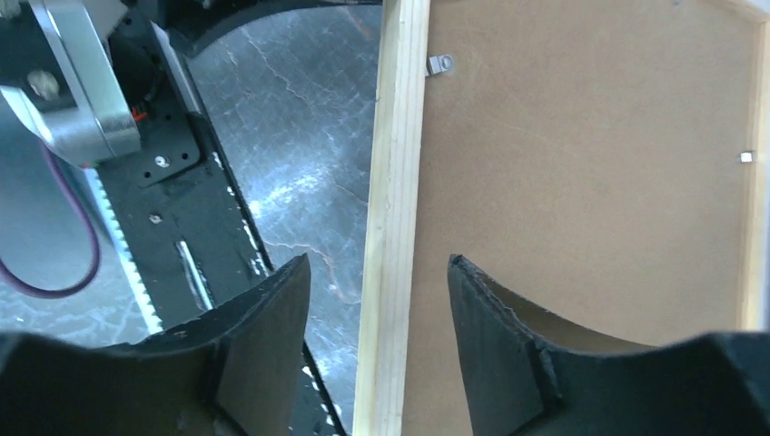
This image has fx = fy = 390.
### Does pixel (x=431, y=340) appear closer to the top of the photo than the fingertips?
no

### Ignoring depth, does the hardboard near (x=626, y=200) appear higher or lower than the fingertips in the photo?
higher

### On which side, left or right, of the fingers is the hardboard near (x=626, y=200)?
right

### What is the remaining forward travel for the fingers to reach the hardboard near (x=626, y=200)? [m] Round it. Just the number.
0.07

